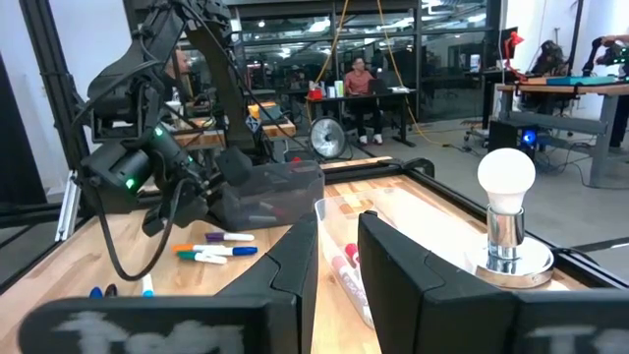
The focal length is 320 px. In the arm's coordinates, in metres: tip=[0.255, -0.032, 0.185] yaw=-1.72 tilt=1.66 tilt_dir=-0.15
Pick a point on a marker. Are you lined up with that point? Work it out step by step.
Marker: at (195, 256)
Going straight down, the gripper lands: below the picture
Offset right in the picture ≈ -0.213 m
Offset up in the picture ≈ 0.332 m
Picture right, in the arm's axes = (cos(yaw), sin(yaw)) = (cos(-1.72), sin(-1.72)) = (-0.149, -0.989)
Picture up, in the arm's axes = (-sin(yaw), cos(yaw)) = (0.989, -0.149)
Move = offset right × picture right + offset up × picture up = -0.213 × (-0.149, -0.989) + 0.332 × (0.989, -0.149) = (0.360, 0.161) m
New position = tip + move = (0.255, -0.032) + (0.360, 0.161) = (0.615, 0.129) m
Distance to move = √(0.360² + 0.161²) = 0.394 m
Lined up (within 0.02 m)? 0.394 ≥ 0.02, so no
